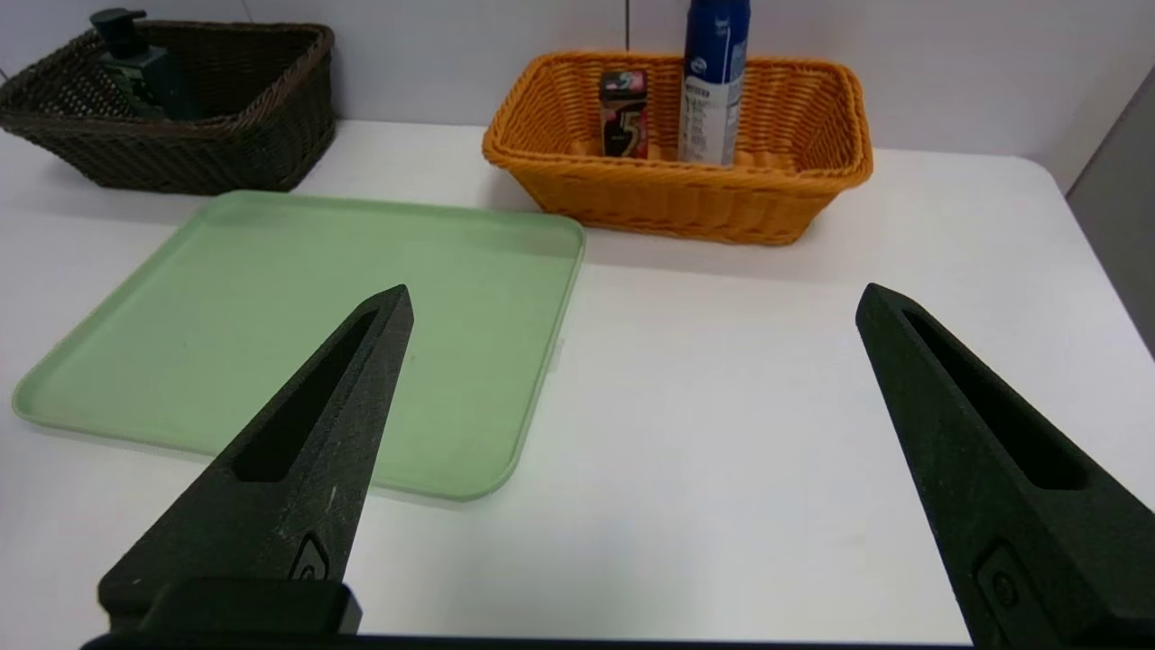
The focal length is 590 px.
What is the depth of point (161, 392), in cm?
42.4
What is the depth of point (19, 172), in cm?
65.3
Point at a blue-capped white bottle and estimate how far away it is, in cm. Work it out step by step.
Pixel: (696, 145)
Edge pixels: (683, 78), (742, 83)
Size in the image = √((742 − 683)² + (83 − 78)²) = 59 px
True size ≈ 4.5 cm
Depth = focal length × true size ÷ size in the image = 590 × 4.5 ÷ 59 = 45.0 cm
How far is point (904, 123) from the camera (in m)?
0.551
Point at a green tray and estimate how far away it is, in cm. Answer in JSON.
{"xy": [162, 373], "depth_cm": 43.6}
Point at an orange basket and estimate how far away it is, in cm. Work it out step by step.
Pixel: (752, 201)
Edge pixels: (484, 142), (871, 154)
Size in the image = √((871 − 484)² + (154 − 142)²) = 387 px
True size ≈ 28.9 cm
Depth = focal length × true size ÷ size in the image = 590 × 28.9 ÷ 387 = 44.1 cm
